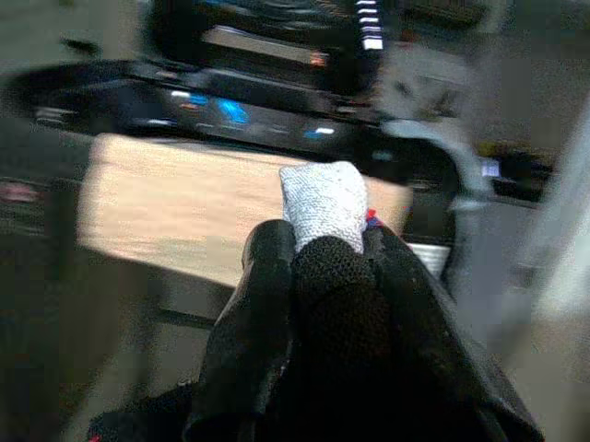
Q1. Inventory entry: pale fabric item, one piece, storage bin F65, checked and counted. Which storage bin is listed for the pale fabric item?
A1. The pale fabric item is listed in storage bin F65.

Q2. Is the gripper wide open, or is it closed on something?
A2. The gripper is closed on a fabric item.

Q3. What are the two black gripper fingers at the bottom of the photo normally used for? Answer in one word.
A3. Grasping

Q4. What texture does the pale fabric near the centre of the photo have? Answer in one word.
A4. Knitted

Q5. am i right that the spot at pixel column 310, row 187 is further from camera than the spot at pixel column 181, row 196
A5. no

Q6. Range to the spot at pixel column 278, row 81 in centimetres?
A6. 65.5 centimeters

Q7. depth from camera for the spot at pixel column 263, row 35
Report lengths in centimetres.
A7. 63.2 centimeters

Q8. Looking at this photo, is the spot at pixel column 69, row 159 farther from the camera than the spot at column 337, row 304?
A8. yes

